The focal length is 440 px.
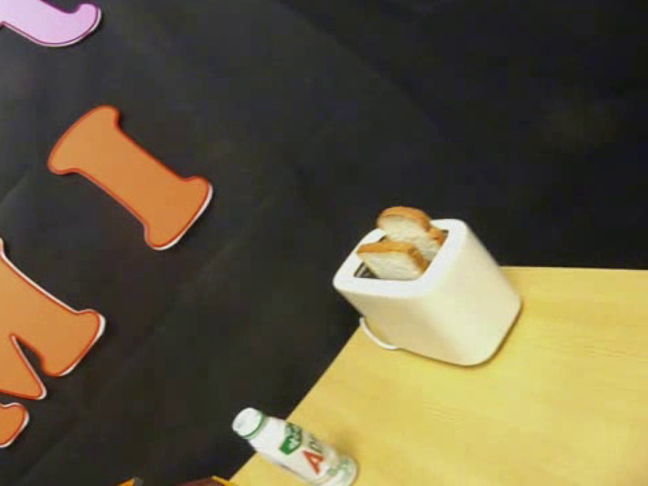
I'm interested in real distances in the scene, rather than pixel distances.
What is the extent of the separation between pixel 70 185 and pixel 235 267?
36.7cm

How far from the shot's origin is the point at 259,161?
0.861 metres

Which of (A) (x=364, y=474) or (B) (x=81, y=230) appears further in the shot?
(B) (x=81, y=230)

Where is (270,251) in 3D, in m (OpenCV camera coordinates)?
(-0.105, 0.020, 0.859)

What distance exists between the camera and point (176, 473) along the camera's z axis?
0.748m

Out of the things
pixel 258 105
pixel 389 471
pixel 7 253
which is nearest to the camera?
pixel 389 471

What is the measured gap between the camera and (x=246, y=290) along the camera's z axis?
2.737 feet

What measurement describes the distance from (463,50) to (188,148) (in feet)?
2.109

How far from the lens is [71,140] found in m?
0.726

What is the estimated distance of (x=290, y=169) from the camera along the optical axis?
2.912 feet

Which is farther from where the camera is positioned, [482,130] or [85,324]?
[482,130]

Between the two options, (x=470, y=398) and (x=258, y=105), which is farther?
(x=258, y=105)

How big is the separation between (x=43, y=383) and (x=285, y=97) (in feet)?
2.722

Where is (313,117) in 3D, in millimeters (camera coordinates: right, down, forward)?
(-7, -304, 918)

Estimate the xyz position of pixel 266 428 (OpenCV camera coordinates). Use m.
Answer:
(-0.056, 0.248, 0.474)

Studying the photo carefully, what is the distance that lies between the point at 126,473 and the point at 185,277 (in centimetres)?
48.0

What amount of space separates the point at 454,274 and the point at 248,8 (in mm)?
815

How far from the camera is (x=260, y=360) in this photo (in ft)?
2.758

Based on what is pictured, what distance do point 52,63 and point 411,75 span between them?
0.788 meters

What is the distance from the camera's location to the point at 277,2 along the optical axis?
2.990 ft

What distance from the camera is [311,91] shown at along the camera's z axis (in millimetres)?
921

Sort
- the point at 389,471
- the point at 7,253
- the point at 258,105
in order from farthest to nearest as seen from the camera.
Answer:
the point at 258,105 > the point at 7,253 > the point at 389,471

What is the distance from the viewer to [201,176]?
2.667ft
